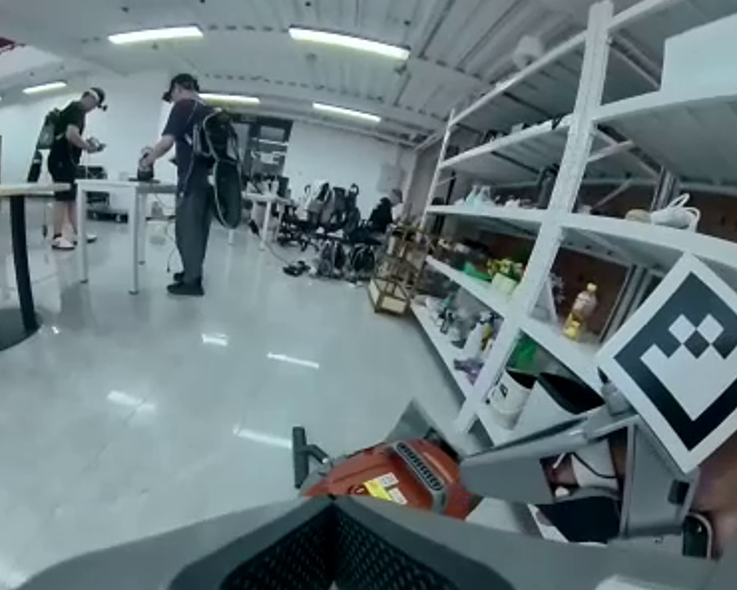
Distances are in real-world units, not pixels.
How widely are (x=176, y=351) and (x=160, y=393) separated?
0.334 meters

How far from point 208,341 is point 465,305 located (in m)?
1.918

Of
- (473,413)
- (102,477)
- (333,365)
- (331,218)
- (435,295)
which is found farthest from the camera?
(331,218)

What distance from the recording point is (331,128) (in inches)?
235.77

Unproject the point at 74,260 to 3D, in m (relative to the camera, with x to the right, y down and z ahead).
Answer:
(-2.628, -0.448, 2.047)

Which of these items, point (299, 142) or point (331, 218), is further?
point (299, 142)

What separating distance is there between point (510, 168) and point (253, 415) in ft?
7.561

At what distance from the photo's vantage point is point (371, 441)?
1085 mm

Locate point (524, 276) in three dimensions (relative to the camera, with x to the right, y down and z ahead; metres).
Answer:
(0.631, -0.090, 1.188)

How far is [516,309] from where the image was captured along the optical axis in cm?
118.1

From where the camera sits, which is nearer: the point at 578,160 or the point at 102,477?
the point at 102,477

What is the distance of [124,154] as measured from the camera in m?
4.020

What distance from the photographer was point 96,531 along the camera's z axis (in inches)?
16.40

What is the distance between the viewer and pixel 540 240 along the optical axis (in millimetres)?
1146

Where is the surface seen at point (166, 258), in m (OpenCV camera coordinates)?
(-1.990, -0.437, 2.657)

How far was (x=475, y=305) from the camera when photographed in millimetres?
2399

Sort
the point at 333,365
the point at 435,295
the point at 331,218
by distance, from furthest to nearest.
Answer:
the point at 331,218 → the point at 435,295 → the point at 333,365

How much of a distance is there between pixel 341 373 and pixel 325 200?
4071 mm

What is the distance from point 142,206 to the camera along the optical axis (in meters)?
2.258

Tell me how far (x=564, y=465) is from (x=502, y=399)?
43.30 inches

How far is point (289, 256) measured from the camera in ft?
13.382

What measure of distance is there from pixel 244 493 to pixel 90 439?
0.549m

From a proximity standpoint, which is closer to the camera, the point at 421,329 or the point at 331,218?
the point at 421,329
